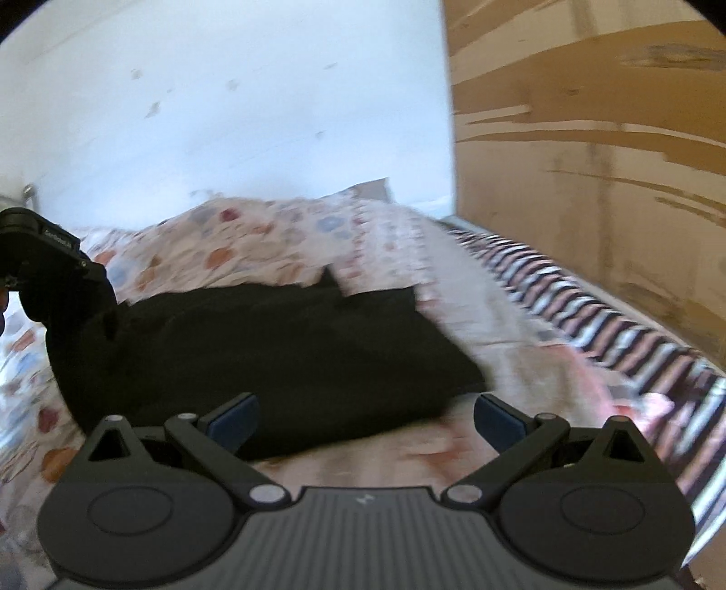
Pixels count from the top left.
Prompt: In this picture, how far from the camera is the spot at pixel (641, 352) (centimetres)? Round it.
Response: Roughly 30 centimetres.

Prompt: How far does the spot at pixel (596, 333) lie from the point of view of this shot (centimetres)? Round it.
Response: 37 centimetres, roughly.

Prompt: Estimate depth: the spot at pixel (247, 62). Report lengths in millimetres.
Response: 1139 millimetres, roughly.

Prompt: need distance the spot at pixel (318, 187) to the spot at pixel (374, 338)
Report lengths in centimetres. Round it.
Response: About 129 centimetres apart.

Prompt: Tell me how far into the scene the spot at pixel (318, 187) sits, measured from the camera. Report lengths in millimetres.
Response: Looks like 1438 millimetres.

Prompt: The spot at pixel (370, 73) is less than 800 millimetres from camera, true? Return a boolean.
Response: false

